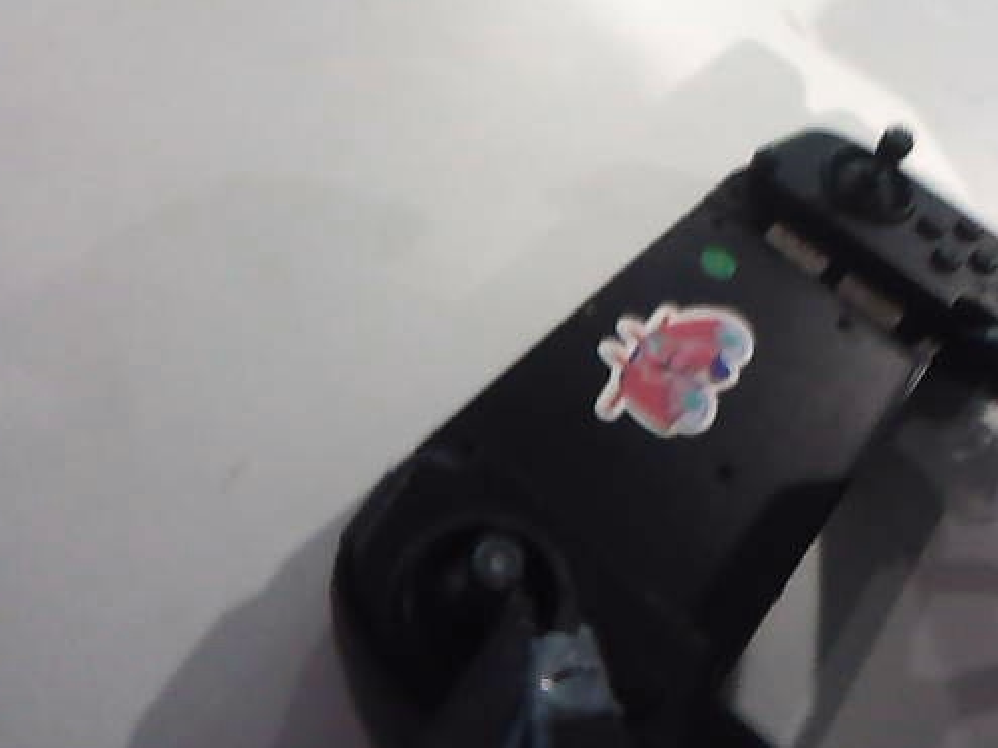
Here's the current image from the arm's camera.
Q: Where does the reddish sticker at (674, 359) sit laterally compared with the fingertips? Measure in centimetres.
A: right 1.9 cm
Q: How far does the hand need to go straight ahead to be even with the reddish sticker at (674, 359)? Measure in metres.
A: 0.129 m
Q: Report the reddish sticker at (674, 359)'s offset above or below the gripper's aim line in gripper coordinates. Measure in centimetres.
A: down 5.4 cm
